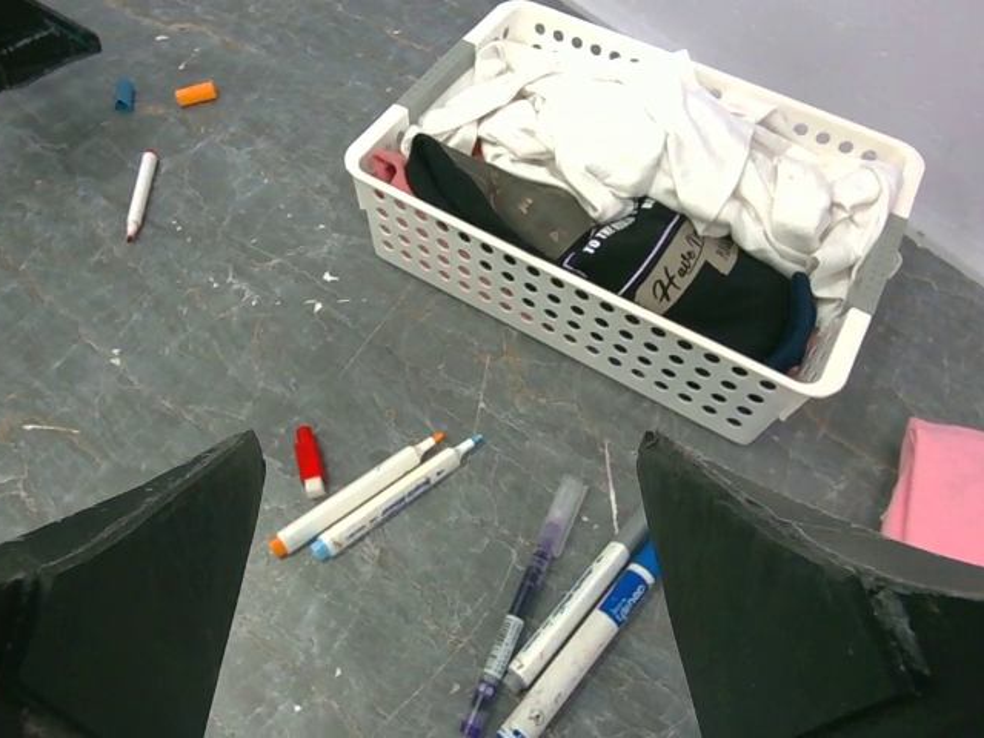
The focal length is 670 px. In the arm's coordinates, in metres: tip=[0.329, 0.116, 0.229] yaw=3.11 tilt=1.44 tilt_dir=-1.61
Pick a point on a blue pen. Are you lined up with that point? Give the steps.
Blue pen: at (561, 515)
Spot straight below the gripper: (433, 628)
Offset right in the image: about 0.067 m
Offset up in the image: about 0.056 m
Image right, in the arm's axes = (cos(yaw), sin(yaw)) = (cos(3.11), sin(3.11)) = (-1.000, 0.032)
Image up, in the arm's axes = (-sin(yaw), cos(yaw)) = (-0.032, -1.000)
Move = offset right * image right + offset up * image up = 0.067 * (-1.000, 0.032) + 0.056 * (-0.032, -1.000) = (-0.069, -0.054) m
Goal = tip + move = (0.329, 0.116) + (-0.069, -0.054) = (0.260, 0.062) m
Length of the move = sqrt((-0.069)^2 + (-0.054)^2) = 0.088 m
Lined up (within 0.02 m)? 0.088 >= 0.02, so no
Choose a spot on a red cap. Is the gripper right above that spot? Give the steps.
Red cap: at (308, 446)
Spot straight below the gripper: (433, 628)
Offset right in the image: about -0.072 m
Offset up in the image: about 0.093 m
Image right, in the arm's axes = (cos(yaw), sin(yaw)) = (cos(3.11), sin(3.11)) = (-1.000, 0.032)
Image up, in the arm's axes = (-sin(yaw), cos(yaw)) = (-0.032, -1.000)
Move = offset right * image right + offset up * image up = -0.072 * (-1.000, 0.032) + 0.093 * (-0.032, -1.000) = (0.069, -0.095) m
Goal = tip + move = (0.329, 0.116) + (0.069, -0.095) = (0.398, 0.021) m
Length of the move = sqrt(0.069^2 + (-0.095)^2) = 0.117 m
Lined up (within 0.02 m)? 0.117 >= 0.02, so no
